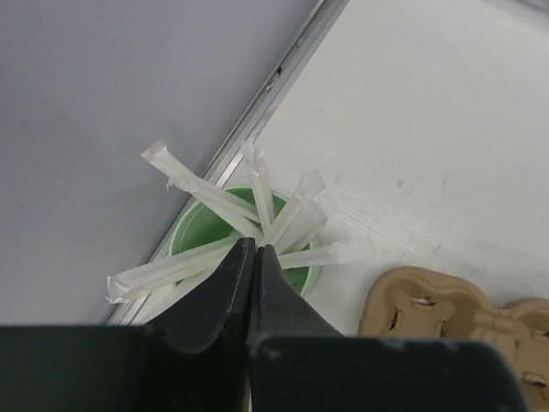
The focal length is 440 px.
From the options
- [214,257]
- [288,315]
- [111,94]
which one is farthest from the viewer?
[214,257]

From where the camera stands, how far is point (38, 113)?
24.6 centimetres

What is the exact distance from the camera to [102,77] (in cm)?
27.4

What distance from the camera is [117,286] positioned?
0.27m

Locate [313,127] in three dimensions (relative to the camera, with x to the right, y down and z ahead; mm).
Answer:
(42, -85, 470)

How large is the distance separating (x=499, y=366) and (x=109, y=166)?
34.0cm

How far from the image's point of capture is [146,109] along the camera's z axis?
0.34m

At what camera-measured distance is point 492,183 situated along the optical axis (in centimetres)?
43.6

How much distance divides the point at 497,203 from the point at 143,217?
35.6 cm

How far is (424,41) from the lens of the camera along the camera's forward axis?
463 millimetres

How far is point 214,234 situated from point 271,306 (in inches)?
10.79

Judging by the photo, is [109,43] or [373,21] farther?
[373,21]

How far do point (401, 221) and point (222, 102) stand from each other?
220 mm

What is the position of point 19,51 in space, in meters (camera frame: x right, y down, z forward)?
(-0.127, -0.077, 0.213)

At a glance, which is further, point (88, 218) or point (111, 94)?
point (88, 218)

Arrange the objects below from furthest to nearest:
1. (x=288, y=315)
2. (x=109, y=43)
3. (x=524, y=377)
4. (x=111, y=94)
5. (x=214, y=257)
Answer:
1. (x=524, y=377)
2. (x=214, y=257)
3. (x=111, y=94)
4. (x=109, y=43)
5. (x=288, y=315)

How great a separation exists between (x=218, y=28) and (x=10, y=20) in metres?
0.18

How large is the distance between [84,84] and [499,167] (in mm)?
387

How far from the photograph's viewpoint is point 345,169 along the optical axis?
0.46 m

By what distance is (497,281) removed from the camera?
0.42 meters

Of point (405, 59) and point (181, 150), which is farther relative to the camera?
point (405, 59)

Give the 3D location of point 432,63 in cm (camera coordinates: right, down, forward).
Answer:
(16.8, -15.1, 45.9)

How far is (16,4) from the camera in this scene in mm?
198
